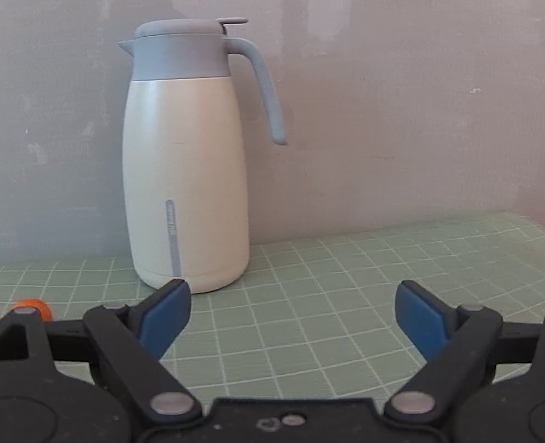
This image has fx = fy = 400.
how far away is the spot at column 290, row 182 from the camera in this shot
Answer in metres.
Close to 0.538 metres.
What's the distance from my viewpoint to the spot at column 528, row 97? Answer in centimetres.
Approximately 58.0 centimetres.
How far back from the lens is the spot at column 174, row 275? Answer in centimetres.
40.1 centimetres from the camera.
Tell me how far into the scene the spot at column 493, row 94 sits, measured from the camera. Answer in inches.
Around 22.1 inches.
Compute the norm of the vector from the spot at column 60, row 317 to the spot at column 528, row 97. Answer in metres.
About 0.753 metres, straight-line.
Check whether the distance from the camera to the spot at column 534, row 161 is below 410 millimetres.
No.
